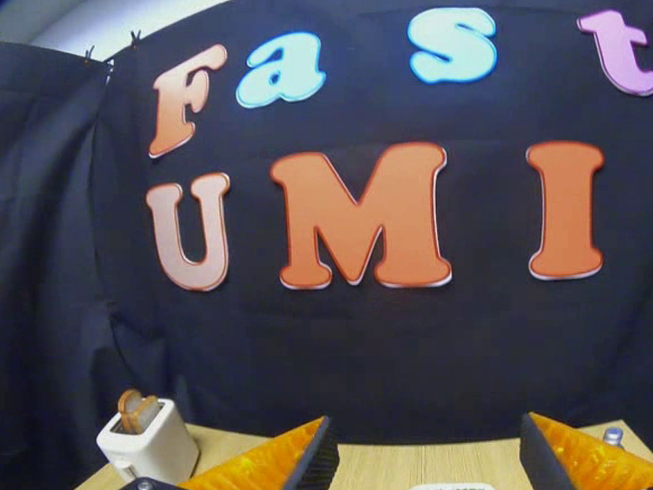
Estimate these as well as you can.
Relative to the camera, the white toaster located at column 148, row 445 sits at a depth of 478 mm.
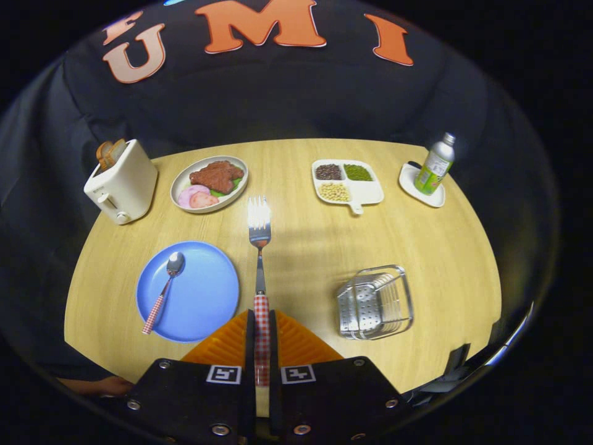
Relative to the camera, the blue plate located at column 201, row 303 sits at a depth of 275 mm.
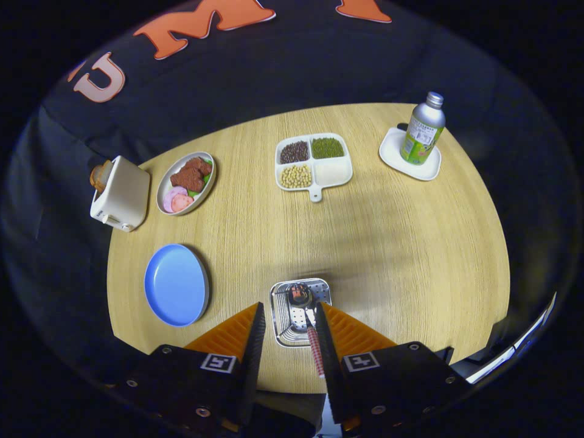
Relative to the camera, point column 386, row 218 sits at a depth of 307 mm.
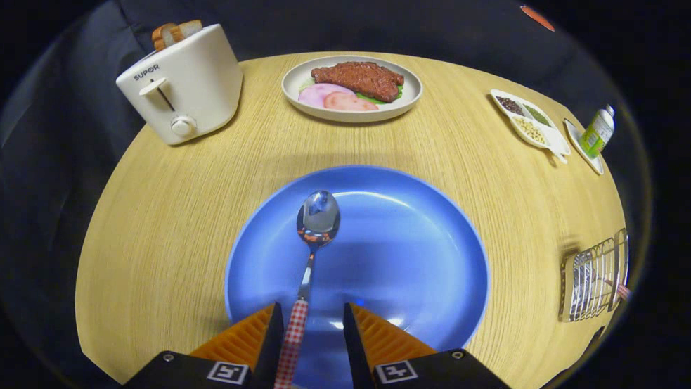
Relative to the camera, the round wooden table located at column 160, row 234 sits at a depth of 191 mm.
